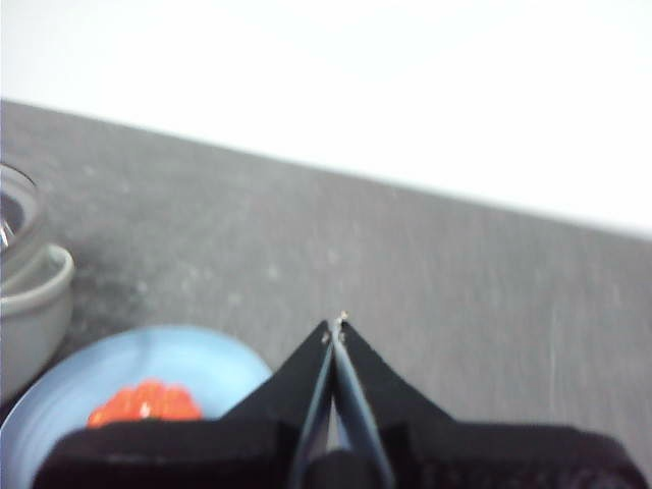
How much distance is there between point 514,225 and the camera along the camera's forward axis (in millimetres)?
727

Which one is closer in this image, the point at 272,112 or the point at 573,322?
the point at 573,322

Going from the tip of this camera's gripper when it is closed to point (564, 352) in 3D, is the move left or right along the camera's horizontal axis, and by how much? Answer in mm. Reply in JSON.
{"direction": "right", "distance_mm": 246}

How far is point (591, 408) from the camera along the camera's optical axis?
433mm

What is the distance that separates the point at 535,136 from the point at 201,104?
1.862ft

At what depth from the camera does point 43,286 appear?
1.004 ft

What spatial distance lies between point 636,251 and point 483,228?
23.5cm

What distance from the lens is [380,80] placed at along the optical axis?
734mm

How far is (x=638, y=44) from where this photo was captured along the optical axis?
0.619 m

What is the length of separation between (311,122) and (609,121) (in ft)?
1.516

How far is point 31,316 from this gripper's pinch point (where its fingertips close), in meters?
0.283

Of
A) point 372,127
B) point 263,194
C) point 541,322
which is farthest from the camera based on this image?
point 372,127

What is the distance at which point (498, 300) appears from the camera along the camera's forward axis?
1.833 feet

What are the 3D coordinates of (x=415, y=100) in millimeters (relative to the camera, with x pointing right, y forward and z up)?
(129, 736, 229)

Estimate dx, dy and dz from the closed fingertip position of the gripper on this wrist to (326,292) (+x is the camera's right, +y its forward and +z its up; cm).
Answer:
(-0.9, 39.4, -3.2)

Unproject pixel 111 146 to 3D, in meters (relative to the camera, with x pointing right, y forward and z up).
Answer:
(-0.378, 0.782, 0.165)

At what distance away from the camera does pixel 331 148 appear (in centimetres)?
81.2

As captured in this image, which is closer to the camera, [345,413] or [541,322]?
[345,413]

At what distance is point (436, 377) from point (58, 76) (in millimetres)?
862

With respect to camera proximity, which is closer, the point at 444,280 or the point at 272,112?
the point at 444,280

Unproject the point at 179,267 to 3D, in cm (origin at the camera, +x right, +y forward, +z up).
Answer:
(-17.9, 53.3, -2.8)

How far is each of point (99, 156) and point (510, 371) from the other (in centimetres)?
67.8

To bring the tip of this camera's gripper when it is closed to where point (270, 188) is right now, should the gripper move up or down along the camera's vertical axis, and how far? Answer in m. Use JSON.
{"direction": "up", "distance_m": 0.112}

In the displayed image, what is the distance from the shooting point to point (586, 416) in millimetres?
424

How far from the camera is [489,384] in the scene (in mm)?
443

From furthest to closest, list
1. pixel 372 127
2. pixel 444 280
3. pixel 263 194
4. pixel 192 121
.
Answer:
pixel 192 121 > pixel 372 127 > pixel 263 194 > pixel 444 280

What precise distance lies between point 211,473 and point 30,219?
14.22 inches
